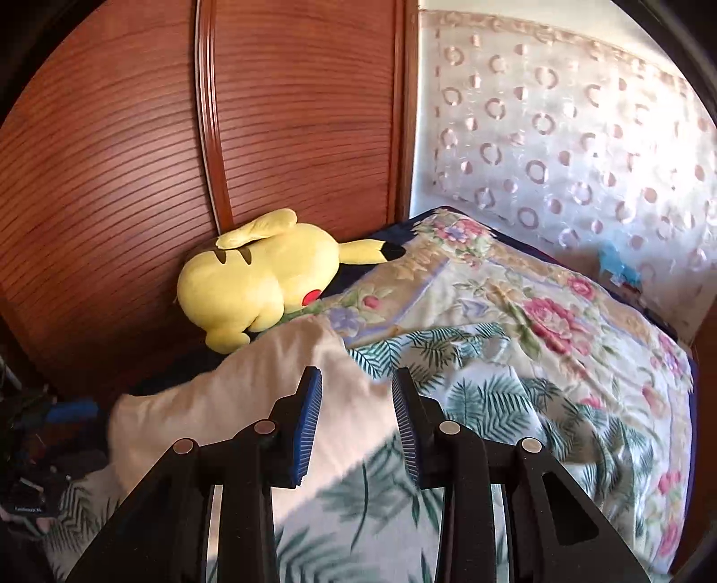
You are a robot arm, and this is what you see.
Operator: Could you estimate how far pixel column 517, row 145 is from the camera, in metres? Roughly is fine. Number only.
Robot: 1.22
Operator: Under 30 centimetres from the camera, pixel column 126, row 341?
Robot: No.
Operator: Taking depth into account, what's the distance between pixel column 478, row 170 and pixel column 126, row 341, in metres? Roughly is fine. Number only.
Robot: 1.92
